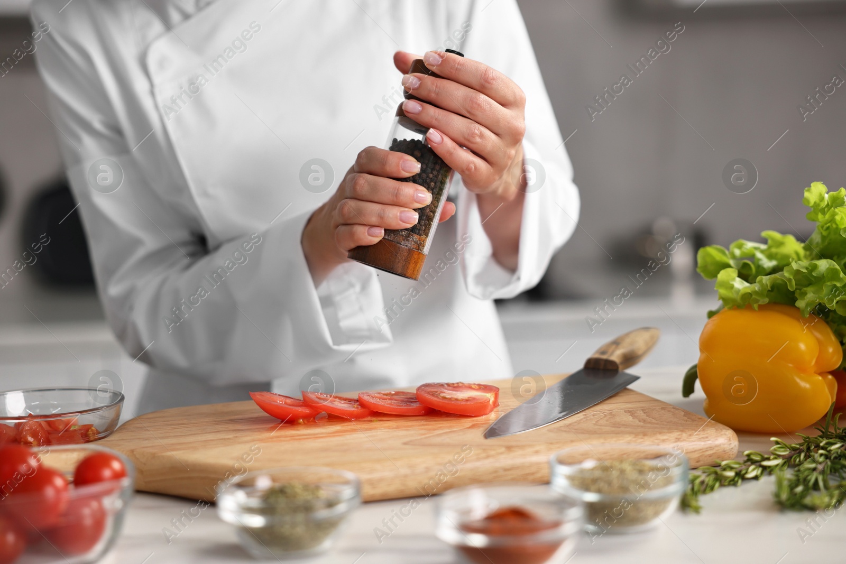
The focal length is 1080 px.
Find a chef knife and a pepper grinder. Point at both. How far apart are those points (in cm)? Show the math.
Chef knife: at (581, 385), depth: about 88.3 cm
Pepper grinder: at (430, 177), depth: about 83.2 cm
Difference across the image: about 20.6 cm
Depth difference = 88.3 - 83.2 = 5.1 cm
Distance = sqrt(difference across the image^2 + depth difference^2) = sqrt(20.6^2 + 5.1^2) = 21.2 cm
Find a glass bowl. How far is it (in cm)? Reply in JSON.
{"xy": [288, 509], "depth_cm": 62.5}
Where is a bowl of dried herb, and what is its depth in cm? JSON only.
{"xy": [621, 483], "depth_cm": 65.0}
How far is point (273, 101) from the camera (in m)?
0.994
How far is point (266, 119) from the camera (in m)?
0.992
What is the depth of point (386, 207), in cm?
80.6
